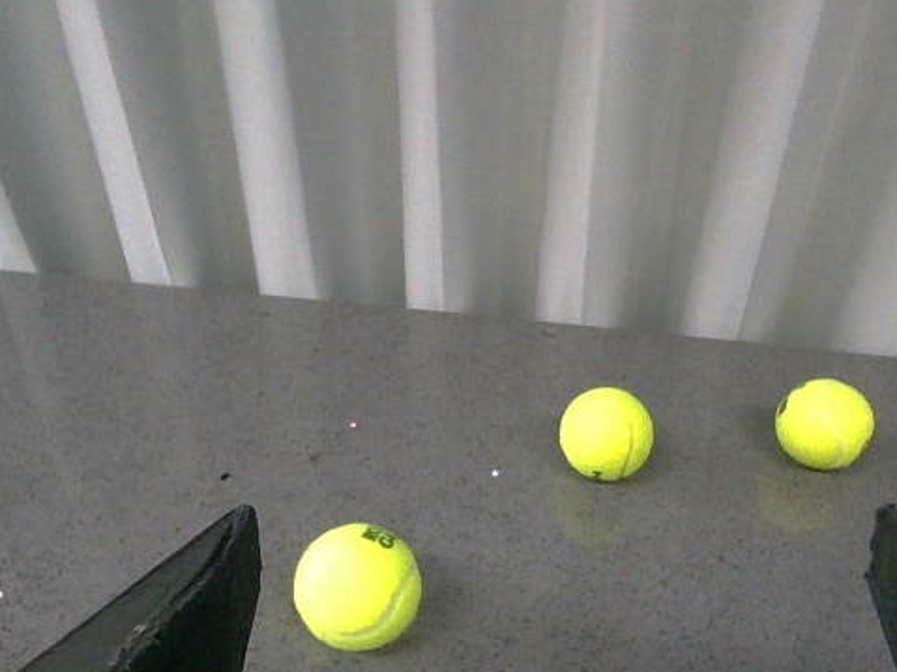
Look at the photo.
the ball located at (360, 586) span across: 6.3 cm
distance camera to the ball located at (360, 586): 37.6 cm
